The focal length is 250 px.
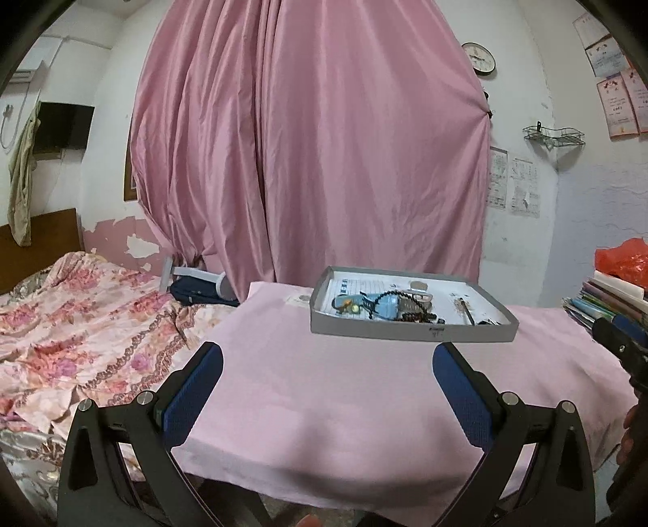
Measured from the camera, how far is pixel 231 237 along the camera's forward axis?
853mm

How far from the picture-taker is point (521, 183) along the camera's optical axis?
2.781 ft

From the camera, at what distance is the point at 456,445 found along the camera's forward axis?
0.526 feet

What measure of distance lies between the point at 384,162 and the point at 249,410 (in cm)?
92.0

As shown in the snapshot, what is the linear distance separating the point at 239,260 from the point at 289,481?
31.95 inches

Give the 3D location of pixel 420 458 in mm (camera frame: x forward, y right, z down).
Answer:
(154, 80, 154)

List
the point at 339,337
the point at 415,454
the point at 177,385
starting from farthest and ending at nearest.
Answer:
the point at 339,337 > the point at 415,454 > the point at 177,385

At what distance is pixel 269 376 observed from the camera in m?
0.25

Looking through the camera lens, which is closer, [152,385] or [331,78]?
[152,385]

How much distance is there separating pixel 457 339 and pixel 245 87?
3.647 ft

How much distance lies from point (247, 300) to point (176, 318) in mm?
558

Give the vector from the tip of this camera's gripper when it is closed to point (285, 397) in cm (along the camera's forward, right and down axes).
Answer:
(9.6, -3.9, 8.9)

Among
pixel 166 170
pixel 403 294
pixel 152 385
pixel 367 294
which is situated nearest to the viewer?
pixel 403 294

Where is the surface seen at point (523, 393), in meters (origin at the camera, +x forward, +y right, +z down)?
(0.205, 0.243, 0.147)

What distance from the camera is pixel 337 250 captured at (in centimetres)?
103.3

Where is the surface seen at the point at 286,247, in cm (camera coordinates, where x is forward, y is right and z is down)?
(97.7, -15.1, -10.5)

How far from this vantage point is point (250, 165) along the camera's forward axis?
85.5 centimetres

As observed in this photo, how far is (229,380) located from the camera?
0.24 meters

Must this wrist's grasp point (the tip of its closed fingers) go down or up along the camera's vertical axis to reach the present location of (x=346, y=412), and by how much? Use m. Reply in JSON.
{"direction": "down", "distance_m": 0.098}

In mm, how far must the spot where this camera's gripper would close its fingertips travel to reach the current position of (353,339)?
221

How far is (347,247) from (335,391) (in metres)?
0.82

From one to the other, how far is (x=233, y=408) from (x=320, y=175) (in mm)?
936

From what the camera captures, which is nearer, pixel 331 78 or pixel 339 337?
pixel 339 337

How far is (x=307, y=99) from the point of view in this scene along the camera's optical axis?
0.86 m

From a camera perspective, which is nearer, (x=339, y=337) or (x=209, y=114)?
(x=339, y=337)

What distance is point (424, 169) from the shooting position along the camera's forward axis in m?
0.84

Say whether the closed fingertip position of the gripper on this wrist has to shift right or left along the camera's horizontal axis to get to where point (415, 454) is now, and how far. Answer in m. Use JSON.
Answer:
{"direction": "right", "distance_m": 0.077}
